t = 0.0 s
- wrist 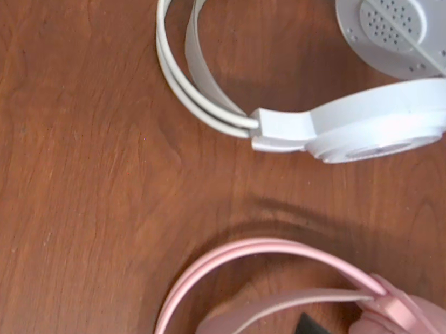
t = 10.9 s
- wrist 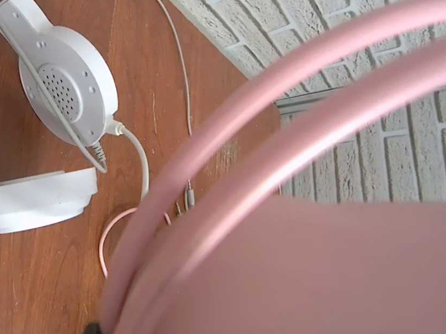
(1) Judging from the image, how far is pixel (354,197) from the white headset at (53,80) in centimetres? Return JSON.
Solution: {"value_cm": 75.5}
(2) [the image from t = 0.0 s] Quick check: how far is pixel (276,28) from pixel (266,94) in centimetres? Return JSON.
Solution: {"value_cm": 6.2}
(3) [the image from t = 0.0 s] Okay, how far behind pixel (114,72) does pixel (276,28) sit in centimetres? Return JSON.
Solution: {"value_cm": 5.6}
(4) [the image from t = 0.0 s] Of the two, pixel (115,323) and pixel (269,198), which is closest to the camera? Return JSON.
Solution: {"value": "pixel (115,323)"}
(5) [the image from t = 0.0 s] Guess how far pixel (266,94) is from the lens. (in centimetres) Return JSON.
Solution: {"value_cm": 34.1}
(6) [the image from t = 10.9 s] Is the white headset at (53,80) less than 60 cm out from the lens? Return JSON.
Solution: {"value": true}
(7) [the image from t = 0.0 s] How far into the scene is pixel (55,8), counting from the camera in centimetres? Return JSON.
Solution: {"value_cm": 28.8}
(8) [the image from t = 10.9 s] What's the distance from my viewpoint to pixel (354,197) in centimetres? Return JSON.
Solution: {"value_cm": 90.4}
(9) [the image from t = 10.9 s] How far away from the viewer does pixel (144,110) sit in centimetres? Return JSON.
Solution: {"value_cm": 47.1}
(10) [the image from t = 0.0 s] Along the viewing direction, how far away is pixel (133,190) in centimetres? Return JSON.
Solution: {"value_cm": 29.1}
